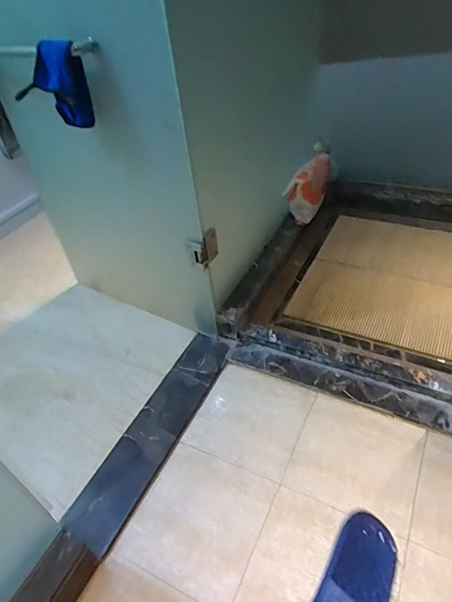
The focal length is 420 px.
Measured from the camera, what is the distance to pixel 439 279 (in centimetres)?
147.4

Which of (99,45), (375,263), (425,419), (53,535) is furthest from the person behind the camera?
(375,263)

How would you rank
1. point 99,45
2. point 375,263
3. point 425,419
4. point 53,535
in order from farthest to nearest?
point 375,263 → point 425,419 → point 99,45 → point 53,535

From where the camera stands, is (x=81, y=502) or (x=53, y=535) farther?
(x=81, y=502)

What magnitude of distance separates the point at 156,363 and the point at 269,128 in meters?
0.796

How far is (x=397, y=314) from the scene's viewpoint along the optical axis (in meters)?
1.387

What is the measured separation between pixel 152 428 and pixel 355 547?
71.5 cm

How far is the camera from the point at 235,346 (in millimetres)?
1335

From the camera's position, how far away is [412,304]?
1.403m

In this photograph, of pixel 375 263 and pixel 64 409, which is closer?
pixel 64 409

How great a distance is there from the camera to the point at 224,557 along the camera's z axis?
0.913m

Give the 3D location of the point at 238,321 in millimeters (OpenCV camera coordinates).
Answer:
(39, 66, 1327)

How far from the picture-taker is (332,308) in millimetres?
1433

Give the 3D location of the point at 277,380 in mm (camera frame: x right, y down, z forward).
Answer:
(153, 235, 1245)

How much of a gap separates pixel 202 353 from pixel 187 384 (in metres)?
0.129

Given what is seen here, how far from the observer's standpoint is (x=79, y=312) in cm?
149.6

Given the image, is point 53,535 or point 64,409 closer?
point 53,535

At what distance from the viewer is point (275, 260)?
1.468 m

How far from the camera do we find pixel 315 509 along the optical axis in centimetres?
96.6

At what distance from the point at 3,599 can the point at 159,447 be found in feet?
1.449

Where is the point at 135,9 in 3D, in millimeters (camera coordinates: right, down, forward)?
(-227, -732, 1058)

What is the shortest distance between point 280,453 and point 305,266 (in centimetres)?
79.4

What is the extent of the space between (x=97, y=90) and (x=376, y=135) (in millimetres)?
1258
